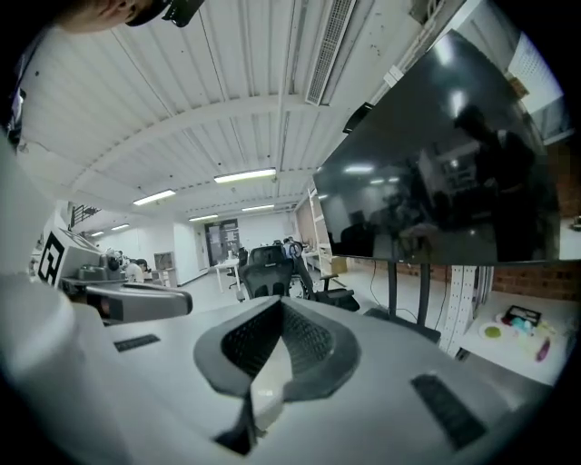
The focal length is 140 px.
Q: whether pixel (307, 296) is farther from the viewer than pixel (248, 279)
Write 1 for yes and 0 for no.
A: 1
Q: What distance is pixel (191, 163) from the camera at?
A: approximately 2.06 m
Q: Tell me: pixel (364, 202) or pixel (393, 146), which is nearer the camera?
A: pixel (393, 146)
Q: Could you figure out which of pixel (302, 118) and pixel (270, 107) is farther away?
A: pixel (302, 118)
Q: distance pixel (393, 146) and pixel (302, 118)
A: approximately 1.74 m
